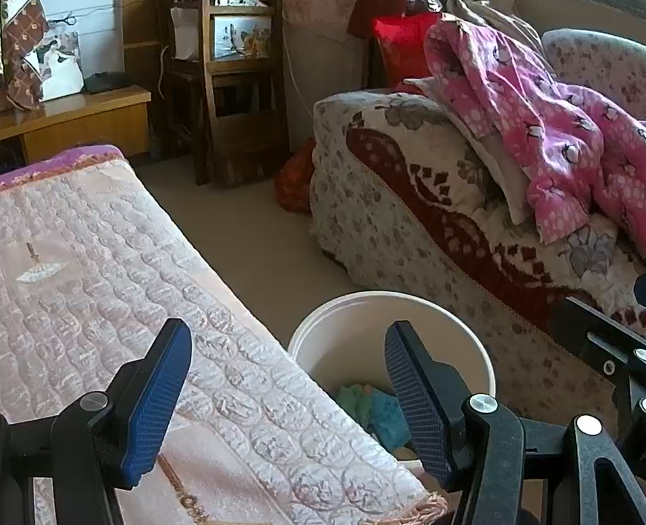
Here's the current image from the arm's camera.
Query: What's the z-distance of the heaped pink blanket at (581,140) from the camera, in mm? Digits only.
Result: 629
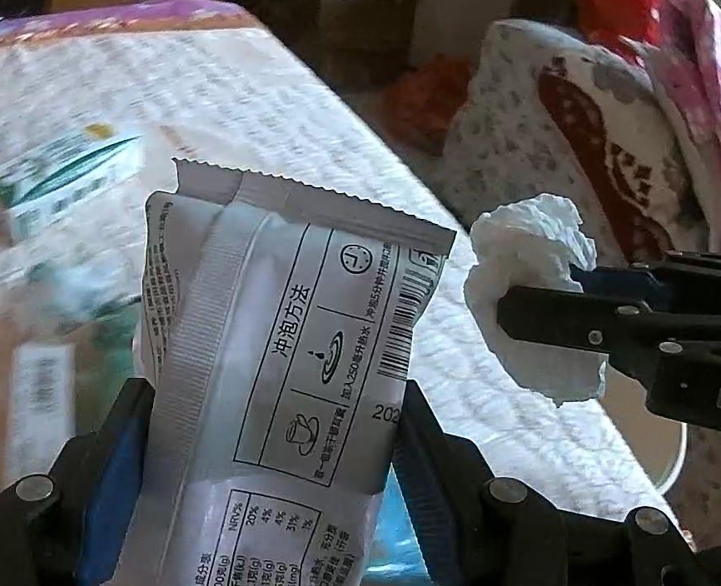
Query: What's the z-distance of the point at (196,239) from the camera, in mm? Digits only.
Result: 111
